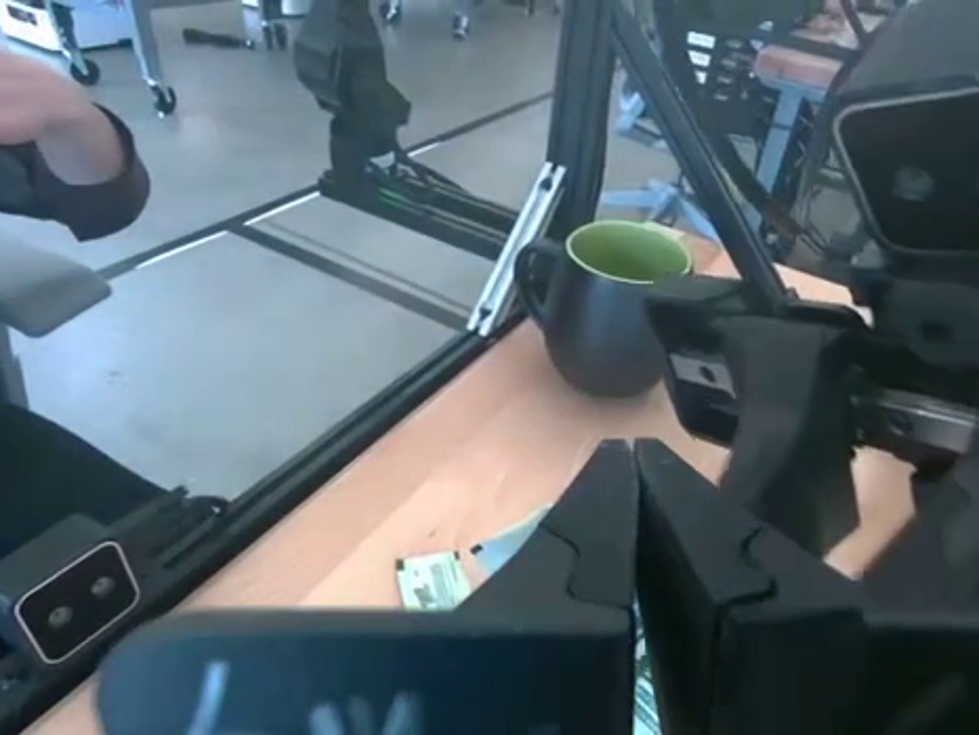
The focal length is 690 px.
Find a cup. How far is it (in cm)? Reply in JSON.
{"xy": [587, 276], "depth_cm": 43.7}
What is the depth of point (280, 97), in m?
3.339
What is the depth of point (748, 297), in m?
0.200
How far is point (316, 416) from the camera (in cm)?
157.3
